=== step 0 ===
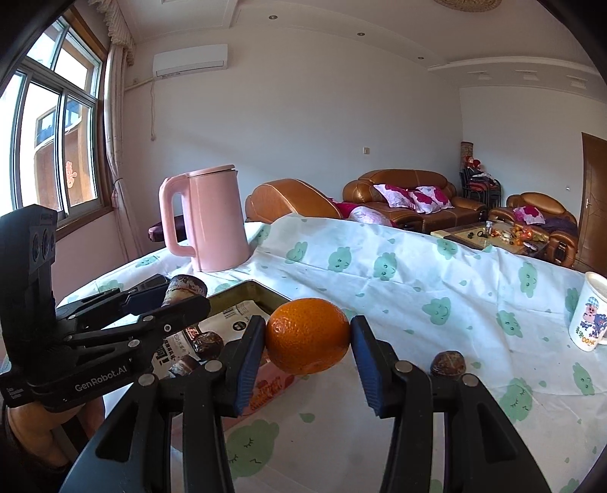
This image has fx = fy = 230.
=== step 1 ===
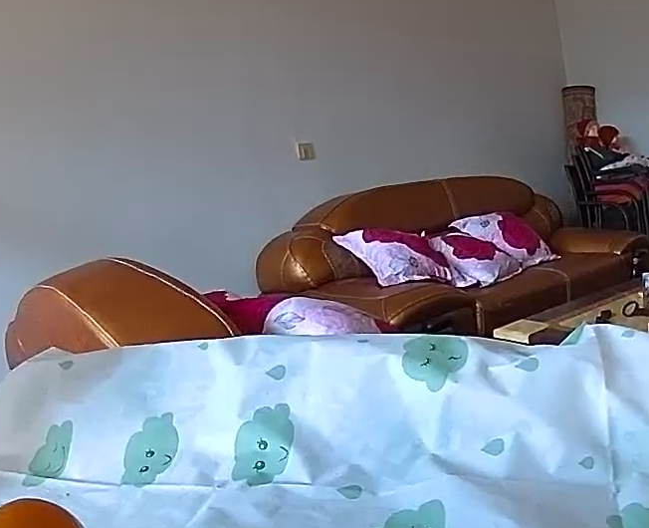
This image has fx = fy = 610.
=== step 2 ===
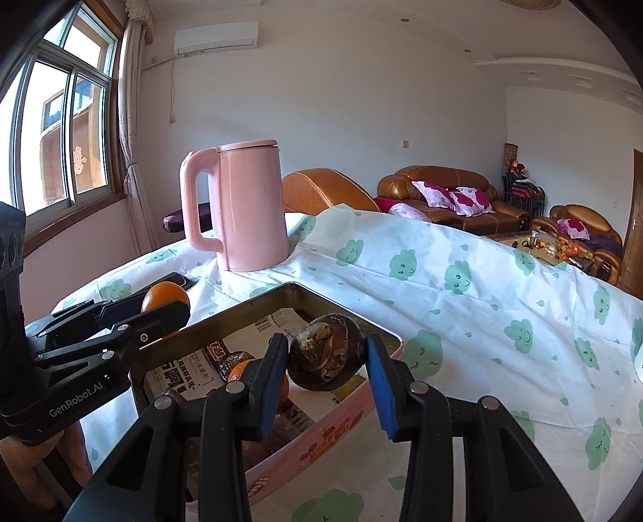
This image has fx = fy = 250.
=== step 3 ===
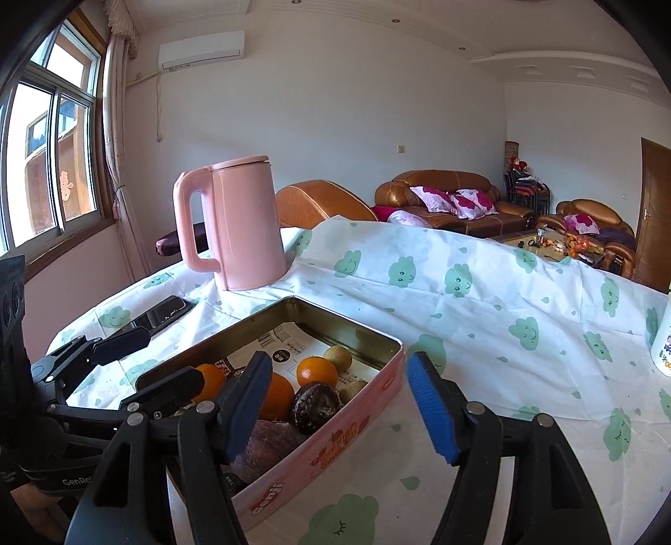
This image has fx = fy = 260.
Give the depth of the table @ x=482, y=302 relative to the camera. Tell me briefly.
The table @ x=482, y=302 lies at roughly 32.6 centimeters from the camera.
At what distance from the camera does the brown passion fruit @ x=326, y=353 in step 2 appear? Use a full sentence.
From where the picture was taken, the brown passion fruit @ x=326, y=353 in step 2 is about 10.5 centimeters away.
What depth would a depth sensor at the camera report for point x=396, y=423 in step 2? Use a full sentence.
From where the picture was taken, point x=396, y=423 in step 2 is about 6.4 centimeters away.
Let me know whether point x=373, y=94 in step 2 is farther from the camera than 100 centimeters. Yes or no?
Yes
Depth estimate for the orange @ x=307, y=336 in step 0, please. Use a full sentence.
In camera coordinates, the orange @ x=307, y=336 in step 0 has a depth of 10.4 centimeters.
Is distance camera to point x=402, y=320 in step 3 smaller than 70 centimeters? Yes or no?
Yes
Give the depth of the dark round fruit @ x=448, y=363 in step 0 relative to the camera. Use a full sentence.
The depth of the dark round fruit @ x=448, y=363 in step 0 is 18.6 centimeters.
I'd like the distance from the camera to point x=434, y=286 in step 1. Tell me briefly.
The depth of point x=434, y=286 in step 1 is 241.5 centimeters.
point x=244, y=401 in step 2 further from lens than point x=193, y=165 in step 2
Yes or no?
No
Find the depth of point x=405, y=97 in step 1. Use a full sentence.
The camera sees point x=405, y=97 in step 1 at a depth of 349.9 centimeters.
